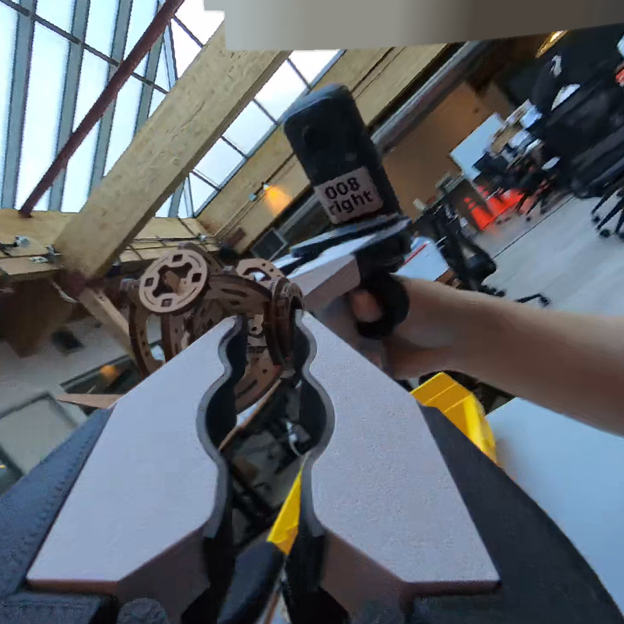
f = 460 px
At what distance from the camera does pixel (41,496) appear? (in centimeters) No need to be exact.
I'd say 7 cm.
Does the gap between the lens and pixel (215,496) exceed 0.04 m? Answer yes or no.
yes
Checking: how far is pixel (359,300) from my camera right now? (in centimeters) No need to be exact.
Roughly 24 cm.
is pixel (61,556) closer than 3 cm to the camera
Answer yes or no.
no
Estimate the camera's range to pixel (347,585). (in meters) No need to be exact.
The depth is 0.07 m.
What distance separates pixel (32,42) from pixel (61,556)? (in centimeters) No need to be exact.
~625 cm
